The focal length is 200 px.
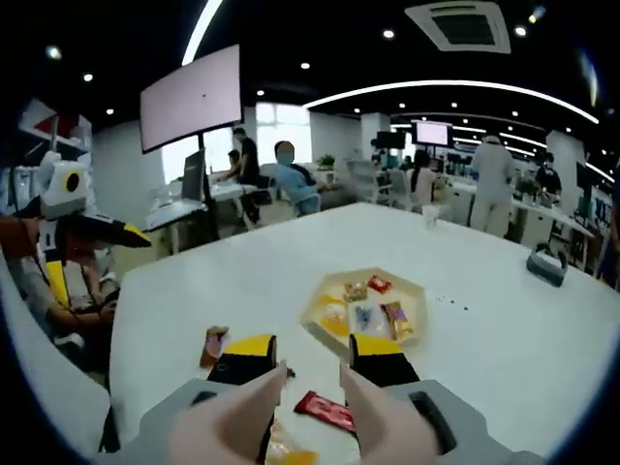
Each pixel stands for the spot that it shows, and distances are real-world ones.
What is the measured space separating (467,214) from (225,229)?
3.071 metres

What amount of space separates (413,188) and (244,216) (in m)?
1.857

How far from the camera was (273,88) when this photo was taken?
11.555 feet

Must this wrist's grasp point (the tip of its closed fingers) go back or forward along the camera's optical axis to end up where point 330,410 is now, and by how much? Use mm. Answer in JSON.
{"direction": "forward", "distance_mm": 39}

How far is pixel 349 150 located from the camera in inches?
232.20

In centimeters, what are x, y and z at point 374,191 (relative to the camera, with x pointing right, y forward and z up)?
(71.5, 229.8, 57.0)

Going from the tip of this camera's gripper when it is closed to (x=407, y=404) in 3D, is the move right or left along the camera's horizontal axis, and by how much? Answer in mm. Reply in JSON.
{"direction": "right", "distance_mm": 18}

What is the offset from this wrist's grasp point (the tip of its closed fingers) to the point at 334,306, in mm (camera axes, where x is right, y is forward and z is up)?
(23, 191, -53)

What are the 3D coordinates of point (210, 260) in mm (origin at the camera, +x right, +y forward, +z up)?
(-300, 543, -59)

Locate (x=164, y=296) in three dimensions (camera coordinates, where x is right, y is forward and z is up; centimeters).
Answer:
(-34.5, 36.8, -13.2)

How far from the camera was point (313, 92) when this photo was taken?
13.165 ft

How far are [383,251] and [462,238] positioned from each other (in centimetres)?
35.7

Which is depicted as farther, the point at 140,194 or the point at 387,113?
the point at 387,113

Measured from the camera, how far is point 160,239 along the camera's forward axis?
2.849 meters

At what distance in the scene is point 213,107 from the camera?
23.02 inches

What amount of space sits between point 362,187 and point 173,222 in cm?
221.3

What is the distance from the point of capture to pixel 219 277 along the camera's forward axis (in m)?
0.455

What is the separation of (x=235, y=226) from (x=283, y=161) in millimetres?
1176

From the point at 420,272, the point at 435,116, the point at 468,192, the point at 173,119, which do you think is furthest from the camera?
the point at 435,116

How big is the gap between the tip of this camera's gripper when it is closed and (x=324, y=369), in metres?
0.159

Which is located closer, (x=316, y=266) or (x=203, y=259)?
(x=316, y=266)

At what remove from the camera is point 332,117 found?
209.50 inches

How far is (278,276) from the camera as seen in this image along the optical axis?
45.8cm

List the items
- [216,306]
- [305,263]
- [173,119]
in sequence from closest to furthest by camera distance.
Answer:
[216,306] → [305,263] → [173,119]

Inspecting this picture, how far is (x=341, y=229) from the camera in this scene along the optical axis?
2.436ft

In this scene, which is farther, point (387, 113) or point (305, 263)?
point (387, 113)

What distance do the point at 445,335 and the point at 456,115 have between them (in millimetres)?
6356
